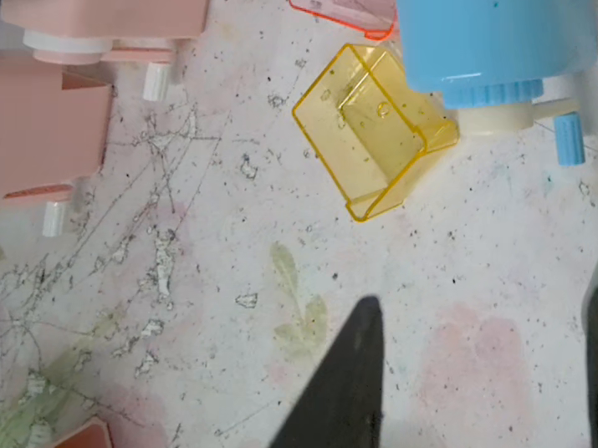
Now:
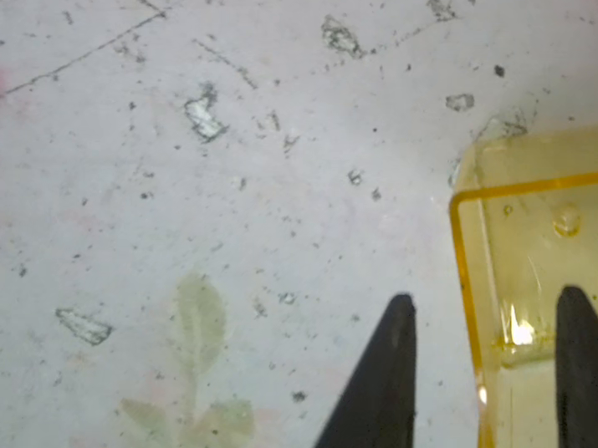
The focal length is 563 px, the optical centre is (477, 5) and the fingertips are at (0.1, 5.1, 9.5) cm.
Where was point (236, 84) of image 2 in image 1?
[252, 147]
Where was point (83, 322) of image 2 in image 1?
[246, 298]
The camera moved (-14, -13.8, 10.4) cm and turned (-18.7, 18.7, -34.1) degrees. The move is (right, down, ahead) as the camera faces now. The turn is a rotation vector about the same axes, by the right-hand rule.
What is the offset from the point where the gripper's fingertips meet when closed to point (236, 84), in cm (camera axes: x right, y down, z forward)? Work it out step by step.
Match in image 1: (252, 147)
Lens distortion: small
With the camera's turn undone = (252, 147) rotated by (18.7, -18.7, 34.1) degrees = (6, -270)
Parallax in y = -270 - 84 = -354 px
Pixels from centre = -270 - 5 = -275 px
Depth = (focal length * move down - pixels from centre * move ahead) / parallax = (563 * (-13.8) - (-275) * 10.4) / (-354) = (-7769.4 - (-2860)) / (-354) = -4909.4 / (-354) = 13.9 cm
Right of the camera ≈ -6.0 cm
Down from the camera ≈ 1.8 cm
From the fingertips = (right, down, depth) - fingertips = (-6.0, 1.8, 13.9) - (0.1, 5.1, 9.5) = (-6.1, -3.3, 4.4) cm
Between the fingers? no
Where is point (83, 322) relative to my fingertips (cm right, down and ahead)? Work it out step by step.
Match in image 1: (246, 298)
Lens distortion: small
With the camera's turn undone = (246, 298) rotated by (18.7, -18.7, 34.1) degrees = (-77, -117)
Parallax in y = -117 - 322 = -439 px
Pixels from centre = -117 - 5 = -122 px
Depth = (focal length * move down - pixels from centre * move ahead) / parallax = (563 * (-13.8) - (-122) * 10.4) / (-439) = (-7769.4 - (-1268.8)) / (-439) = -6500.6 / (-439) = 14.8 cm
Right of the camera ≈ -10.4 cm
Down from the camera ≈ 7.8 cm
From the fingertips = (right, down, depth) - fingertips = (-10.4, 7.8, 14.8) - (0.1, 5.1, 9.5) = (-10.5, 2.7, 5.3) cm
Between the fingers? no
